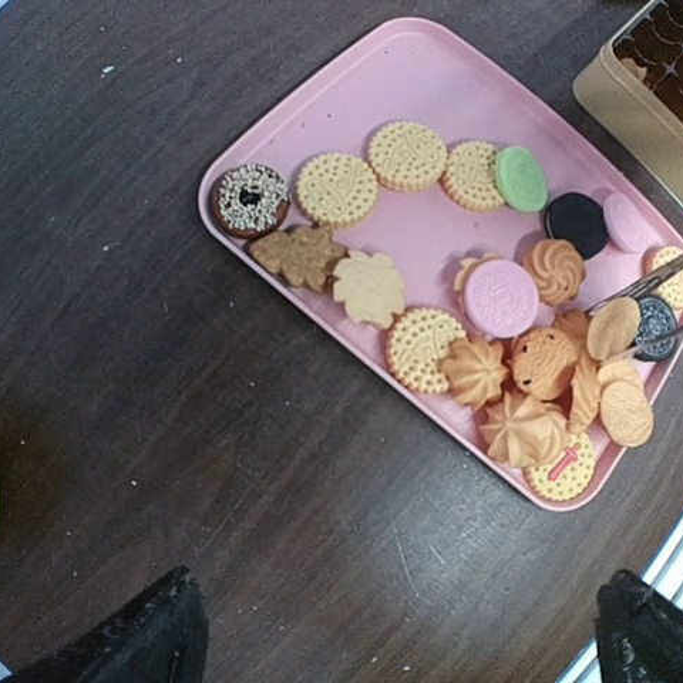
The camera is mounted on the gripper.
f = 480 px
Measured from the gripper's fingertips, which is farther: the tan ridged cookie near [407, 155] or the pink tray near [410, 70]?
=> the pink tray
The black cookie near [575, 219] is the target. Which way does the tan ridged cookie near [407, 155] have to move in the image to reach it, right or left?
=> right
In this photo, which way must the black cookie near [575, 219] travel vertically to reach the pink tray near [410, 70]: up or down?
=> up
